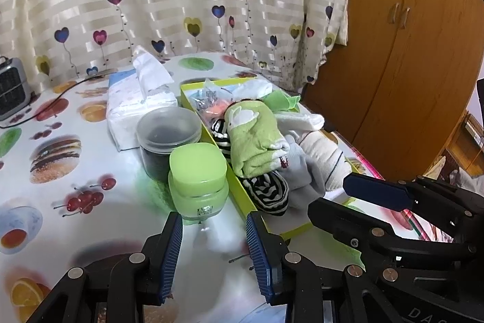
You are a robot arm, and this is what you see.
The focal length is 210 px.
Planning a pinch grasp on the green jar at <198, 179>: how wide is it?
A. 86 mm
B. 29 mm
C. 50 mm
C.
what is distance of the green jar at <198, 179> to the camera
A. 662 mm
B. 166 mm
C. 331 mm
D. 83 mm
B.
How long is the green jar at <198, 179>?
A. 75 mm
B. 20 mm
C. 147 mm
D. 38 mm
A.
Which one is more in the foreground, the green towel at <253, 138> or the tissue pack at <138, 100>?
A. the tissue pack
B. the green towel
B.
